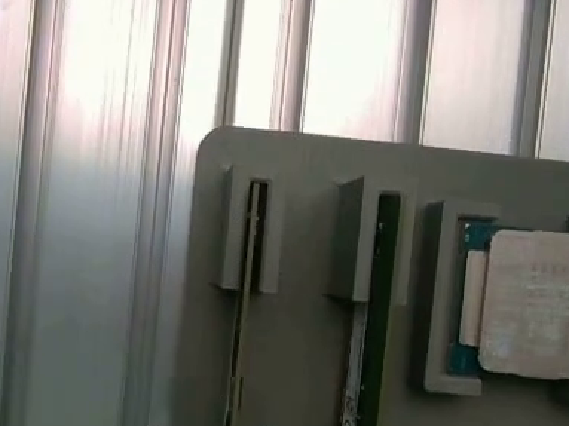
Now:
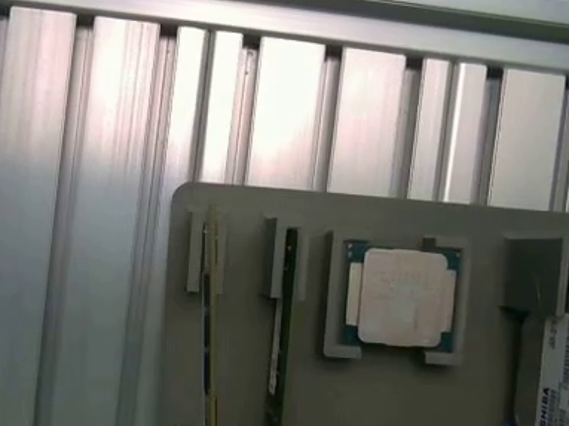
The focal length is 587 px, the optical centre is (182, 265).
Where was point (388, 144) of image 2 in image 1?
[507, 77]
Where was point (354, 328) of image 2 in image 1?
[472, 350]
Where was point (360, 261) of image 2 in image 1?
[483, 249]
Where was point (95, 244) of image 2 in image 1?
[80, 232]
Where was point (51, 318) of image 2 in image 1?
[17, 343]
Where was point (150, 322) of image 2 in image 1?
[164, 346]
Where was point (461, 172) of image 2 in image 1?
out of view
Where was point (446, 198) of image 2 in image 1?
out of view
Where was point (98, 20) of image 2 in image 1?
out of view
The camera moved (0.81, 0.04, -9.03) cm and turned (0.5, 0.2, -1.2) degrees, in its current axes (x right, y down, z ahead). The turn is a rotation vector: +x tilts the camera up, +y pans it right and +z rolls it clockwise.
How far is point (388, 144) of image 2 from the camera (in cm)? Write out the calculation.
In image 1: (507, 77)
Lens distortion: small
Without the rotation = (507, 77) rotated by (-0.5, -0.2, 1.2) degrees = (507, 90)
Parallax in x = 507 − 388 = 119 px
Pixels from centre = 507 − 182 = 325 px
Depth = (focal length × move right − pixels from centre × move ahead) / parallax = (587 × 0.81 − 325 × (-9.03)) / 119 = (475.47 − (-2934.75)) / 119 = 3410.22 / 119 = 28.7 cm
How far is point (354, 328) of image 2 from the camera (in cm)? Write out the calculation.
In image 1: (472, 350)
Lens distortion: small
Without the rotation = (472, 350) rotated by (-0.5, -0.2, 1.2) degrees = (468, 361)
Parallax in x = 468 − 354 = 114 px
Pixels from centre = 468 − 182 = 286 px
Depth = (focal length × move right − pixels from centre × move ahead) / parallax = (587 × 0.81 − 286 × (-9.03)) / 114 = (475.47 − (-2582.58)) / 114 = 3058.05 / 114 = 26.8 cm
